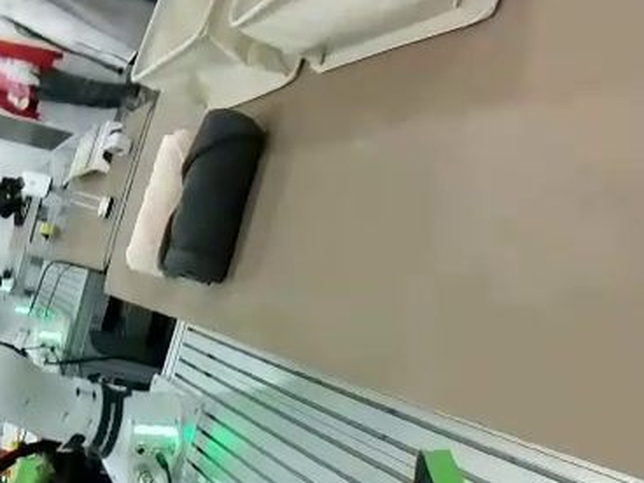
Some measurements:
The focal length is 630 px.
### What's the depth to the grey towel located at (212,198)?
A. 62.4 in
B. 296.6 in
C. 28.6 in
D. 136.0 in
C. 28.6 in

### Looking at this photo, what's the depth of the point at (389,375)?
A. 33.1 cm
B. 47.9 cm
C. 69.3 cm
B. 47.9 cm

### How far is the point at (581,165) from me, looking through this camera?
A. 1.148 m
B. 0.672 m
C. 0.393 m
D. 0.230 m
C. 0.393 m

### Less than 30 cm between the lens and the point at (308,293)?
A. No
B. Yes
A. No

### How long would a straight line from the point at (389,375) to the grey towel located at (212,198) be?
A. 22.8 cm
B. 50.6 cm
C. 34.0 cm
C. 34.0 cm

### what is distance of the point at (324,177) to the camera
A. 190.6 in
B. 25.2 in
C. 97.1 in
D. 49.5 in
B. 25.2 in

